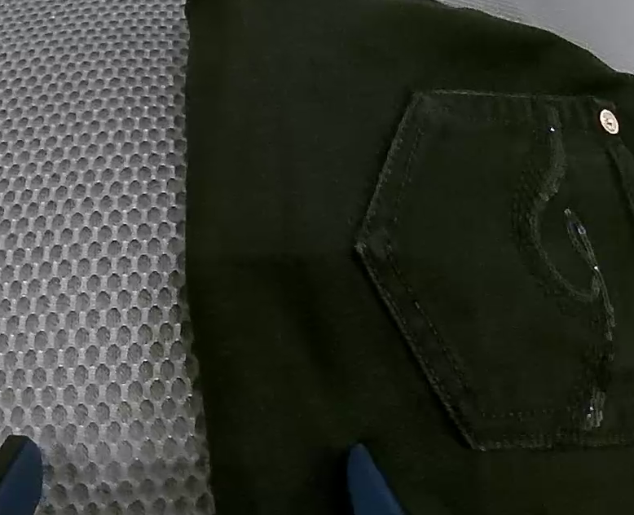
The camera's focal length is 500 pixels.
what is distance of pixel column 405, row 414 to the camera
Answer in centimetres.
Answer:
12.7 cm
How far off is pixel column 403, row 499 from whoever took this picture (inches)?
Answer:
3.6 in
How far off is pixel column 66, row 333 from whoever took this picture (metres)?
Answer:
0.123 m
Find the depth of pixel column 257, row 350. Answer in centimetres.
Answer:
12.4 cm
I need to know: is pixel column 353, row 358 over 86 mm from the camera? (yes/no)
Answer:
yes
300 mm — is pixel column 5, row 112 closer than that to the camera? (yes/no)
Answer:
yes
